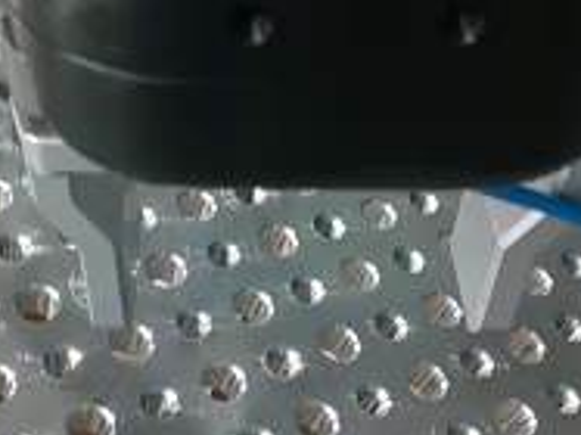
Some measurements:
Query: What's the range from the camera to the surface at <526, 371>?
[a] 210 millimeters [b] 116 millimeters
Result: a
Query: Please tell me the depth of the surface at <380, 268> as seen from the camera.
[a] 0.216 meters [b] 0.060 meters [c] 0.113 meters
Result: a
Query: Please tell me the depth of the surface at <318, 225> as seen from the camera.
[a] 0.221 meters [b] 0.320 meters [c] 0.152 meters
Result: a
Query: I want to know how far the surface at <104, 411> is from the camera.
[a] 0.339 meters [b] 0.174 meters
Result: b
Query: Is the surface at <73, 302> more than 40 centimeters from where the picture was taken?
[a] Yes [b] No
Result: b
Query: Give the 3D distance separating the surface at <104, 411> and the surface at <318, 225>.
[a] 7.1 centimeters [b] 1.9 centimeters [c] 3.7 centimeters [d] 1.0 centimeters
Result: a
